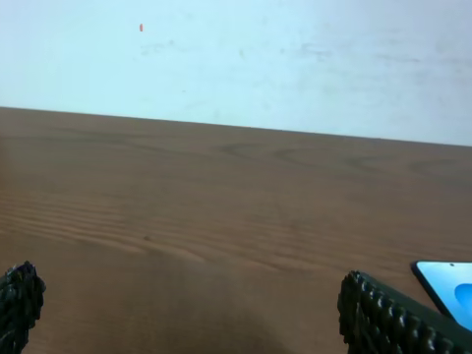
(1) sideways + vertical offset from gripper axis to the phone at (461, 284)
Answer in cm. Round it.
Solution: right: 25, down: 15
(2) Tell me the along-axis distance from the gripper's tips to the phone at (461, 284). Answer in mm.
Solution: 149
